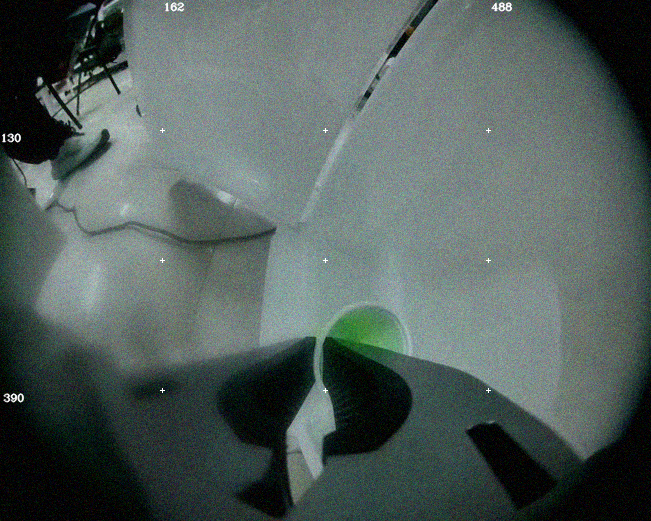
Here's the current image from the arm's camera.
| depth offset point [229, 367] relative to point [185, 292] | -11.3 centimetres |
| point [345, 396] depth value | 7.4 centimetres |
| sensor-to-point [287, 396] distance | 7.5 centimetres |
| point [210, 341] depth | 16.9 centimetres |
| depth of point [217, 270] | 20.0 centimetres |
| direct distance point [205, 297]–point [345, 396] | 21.2 centimetres |
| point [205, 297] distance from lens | 18.4 centimetres |
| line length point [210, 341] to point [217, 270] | 10.2 centimetres |
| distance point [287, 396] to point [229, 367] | 4.0 centimetres |
